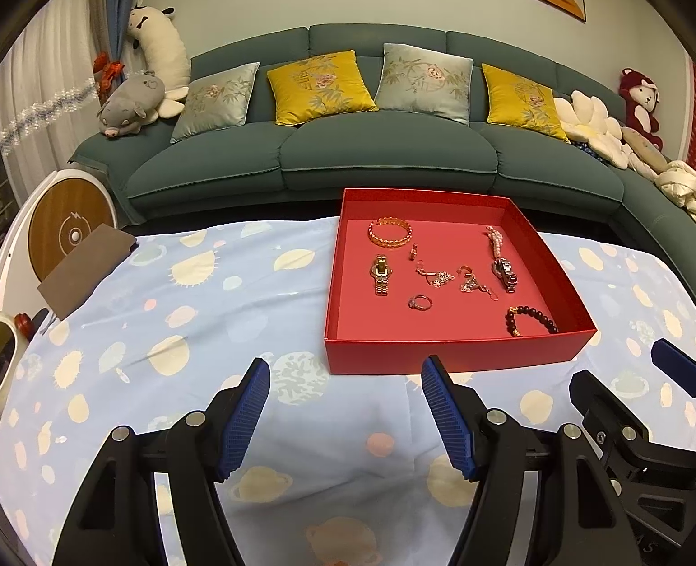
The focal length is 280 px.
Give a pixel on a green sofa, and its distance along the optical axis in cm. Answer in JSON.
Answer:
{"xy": [382, 156], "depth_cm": 76.7}

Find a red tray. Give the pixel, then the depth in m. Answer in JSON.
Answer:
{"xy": [458, 350], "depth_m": 0.186}

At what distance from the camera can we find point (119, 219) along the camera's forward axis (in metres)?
0.899

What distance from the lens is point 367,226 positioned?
36.7cm

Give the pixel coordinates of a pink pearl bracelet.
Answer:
(495,240)

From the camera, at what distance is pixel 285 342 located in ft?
0.797

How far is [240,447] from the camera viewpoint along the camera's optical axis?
2.77 inches

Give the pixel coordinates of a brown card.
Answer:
(86, 269)

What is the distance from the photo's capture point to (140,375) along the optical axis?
0.206m

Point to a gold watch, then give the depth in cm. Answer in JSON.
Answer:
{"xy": [380, 274], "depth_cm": 29.0}

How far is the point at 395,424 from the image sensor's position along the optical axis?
18.5 cm

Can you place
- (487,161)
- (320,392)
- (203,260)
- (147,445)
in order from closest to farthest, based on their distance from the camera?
(147,445)
(320,392)
(203,260)
(487,161)

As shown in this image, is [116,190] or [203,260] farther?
[116,190]

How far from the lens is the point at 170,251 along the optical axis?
0.354 metres

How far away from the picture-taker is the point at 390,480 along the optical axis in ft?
0.502

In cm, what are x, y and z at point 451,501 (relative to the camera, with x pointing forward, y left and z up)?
(13.7, -7.1, -14.6)

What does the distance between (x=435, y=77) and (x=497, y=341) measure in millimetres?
1187

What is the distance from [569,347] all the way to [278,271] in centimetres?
31.1

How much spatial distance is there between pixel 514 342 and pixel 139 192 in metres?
1.227

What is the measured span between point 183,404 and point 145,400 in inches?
1.85

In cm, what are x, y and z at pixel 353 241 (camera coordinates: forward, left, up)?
(34.4, -0.7, 5.1)

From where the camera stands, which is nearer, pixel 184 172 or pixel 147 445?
pixel 147 445

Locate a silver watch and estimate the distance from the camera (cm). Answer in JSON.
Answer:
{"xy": [504, 273], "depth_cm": 27.7}
